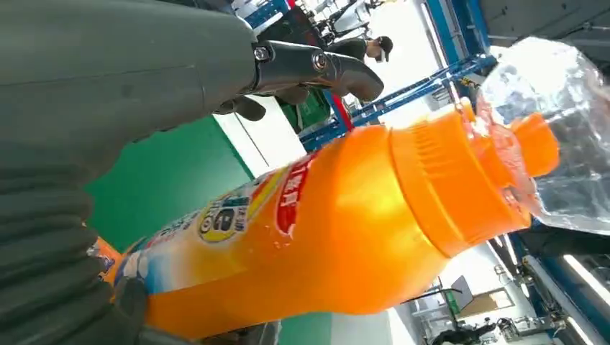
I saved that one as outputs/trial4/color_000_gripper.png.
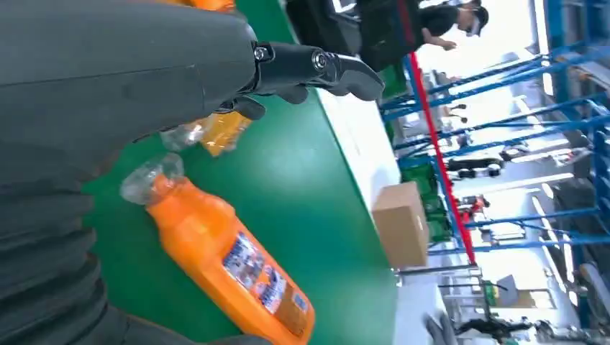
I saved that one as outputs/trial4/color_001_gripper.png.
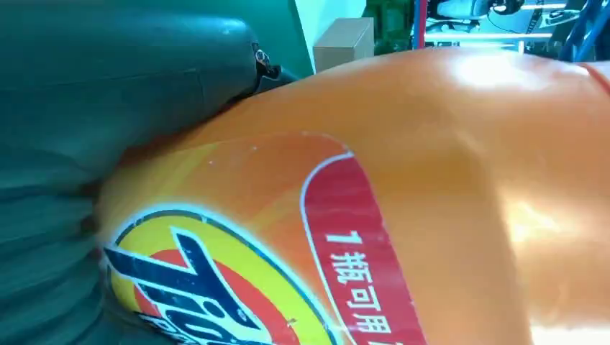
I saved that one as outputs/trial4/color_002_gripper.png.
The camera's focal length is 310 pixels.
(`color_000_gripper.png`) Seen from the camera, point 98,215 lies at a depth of 406 millimeters.
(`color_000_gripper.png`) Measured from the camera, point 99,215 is 407 millimeters away.
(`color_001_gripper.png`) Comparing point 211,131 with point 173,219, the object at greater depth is point 211,131.
